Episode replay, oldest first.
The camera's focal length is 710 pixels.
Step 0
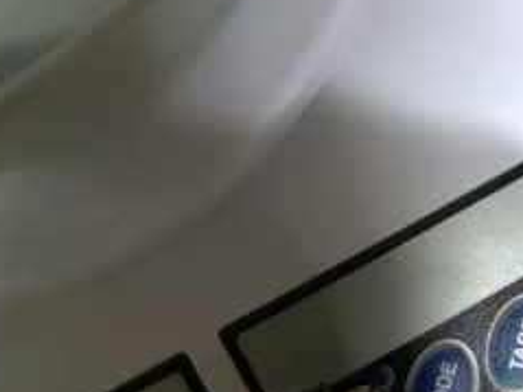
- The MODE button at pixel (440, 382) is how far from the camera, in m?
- about 0.105 m
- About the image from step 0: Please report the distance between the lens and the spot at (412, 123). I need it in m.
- about 0.106 m
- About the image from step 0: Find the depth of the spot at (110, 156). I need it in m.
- about 0.099 m
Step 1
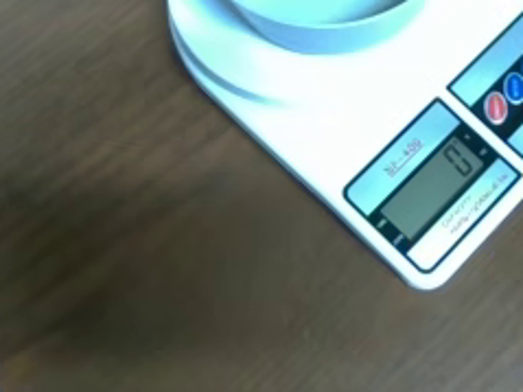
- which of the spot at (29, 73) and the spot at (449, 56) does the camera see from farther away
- the spot at (29, 73)
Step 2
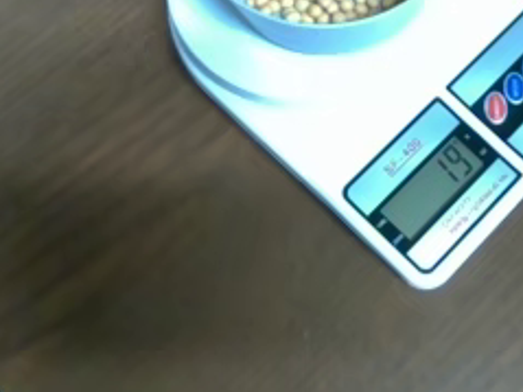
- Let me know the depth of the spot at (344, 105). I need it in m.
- about 0.337 m
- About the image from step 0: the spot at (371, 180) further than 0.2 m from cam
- no
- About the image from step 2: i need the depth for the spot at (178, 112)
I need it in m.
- about 0.377 m
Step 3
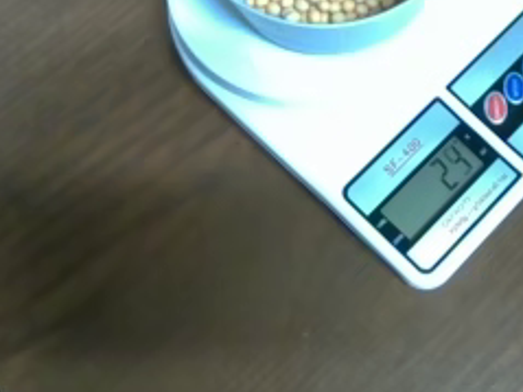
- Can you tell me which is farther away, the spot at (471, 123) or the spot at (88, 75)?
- the spot at (88, 75)
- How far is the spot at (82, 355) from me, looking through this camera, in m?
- about 0.344 m
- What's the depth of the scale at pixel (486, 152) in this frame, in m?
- about 0.326 m
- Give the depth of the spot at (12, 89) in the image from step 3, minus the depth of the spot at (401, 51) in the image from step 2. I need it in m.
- 0.061 m
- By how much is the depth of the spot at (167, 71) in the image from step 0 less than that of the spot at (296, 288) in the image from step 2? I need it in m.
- 0.240 m
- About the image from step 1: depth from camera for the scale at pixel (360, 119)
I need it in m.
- about 0.335 m
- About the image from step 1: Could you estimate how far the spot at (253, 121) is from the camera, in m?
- about 0.345 m
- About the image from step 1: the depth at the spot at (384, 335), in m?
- about 0.325 m
